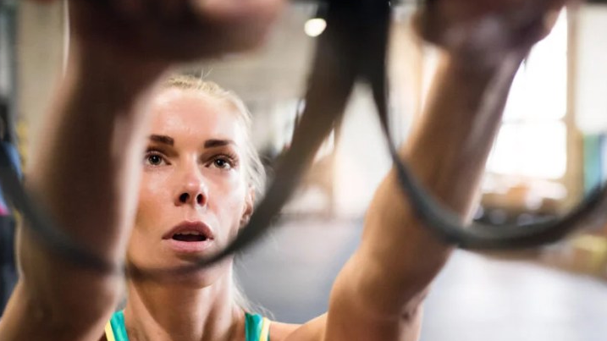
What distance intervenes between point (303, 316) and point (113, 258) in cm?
443

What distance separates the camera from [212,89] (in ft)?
4.10

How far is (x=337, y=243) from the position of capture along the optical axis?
28.4 feet

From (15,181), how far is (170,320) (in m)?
0.83

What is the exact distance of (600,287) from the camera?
5.93 metres

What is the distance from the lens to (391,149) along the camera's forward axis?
459mm

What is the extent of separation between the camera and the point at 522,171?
28.5ft

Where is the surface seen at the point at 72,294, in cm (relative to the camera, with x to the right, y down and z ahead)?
(-22, 12, 65)

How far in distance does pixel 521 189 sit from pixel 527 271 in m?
1.24

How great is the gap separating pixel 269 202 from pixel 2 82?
0.21 metres

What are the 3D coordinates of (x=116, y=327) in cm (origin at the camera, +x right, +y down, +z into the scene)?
(-32, 28, 121)

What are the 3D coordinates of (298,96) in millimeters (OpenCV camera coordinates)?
(-3, -53, 481)

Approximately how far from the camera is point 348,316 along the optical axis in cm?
95

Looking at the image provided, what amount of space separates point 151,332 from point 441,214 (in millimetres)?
906

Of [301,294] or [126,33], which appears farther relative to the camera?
[301,294]

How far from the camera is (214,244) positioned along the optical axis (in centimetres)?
105

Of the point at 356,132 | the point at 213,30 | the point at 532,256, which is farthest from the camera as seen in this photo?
the point at 532,256

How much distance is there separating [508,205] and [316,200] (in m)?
3.28

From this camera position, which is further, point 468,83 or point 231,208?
point 231,208

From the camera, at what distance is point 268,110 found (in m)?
5.77

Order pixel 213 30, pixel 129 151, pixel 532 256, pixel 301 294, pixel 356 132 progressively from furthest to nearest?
pixel 532 256
pixel 301 294
pixel 356 132
pixel 129 151
pixel 213 30

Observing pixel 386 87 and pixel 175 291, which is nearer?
pixel 386 87

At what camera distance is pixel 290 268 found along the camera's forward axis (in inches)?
272
